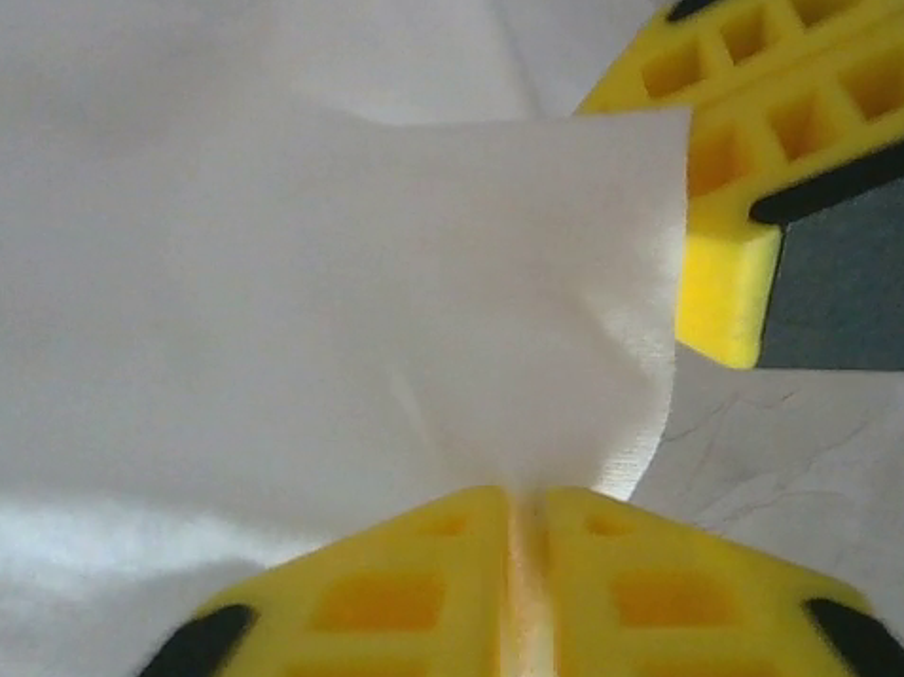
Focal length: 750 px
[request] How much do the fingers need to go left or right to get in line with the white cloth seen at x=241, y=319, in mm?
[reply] The side offset from the fingertips to the white cloth seen at x=241, y=319 works out to 75 mm left.
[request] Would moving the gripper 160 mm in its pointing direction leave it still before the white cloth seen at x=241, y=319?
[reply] no
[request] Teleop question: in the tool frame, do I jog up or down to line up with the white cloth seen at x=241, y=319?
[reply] In the gripper frame, pointing straight at the white cloth seen at x=241, y=319 requires the gripper to move down.
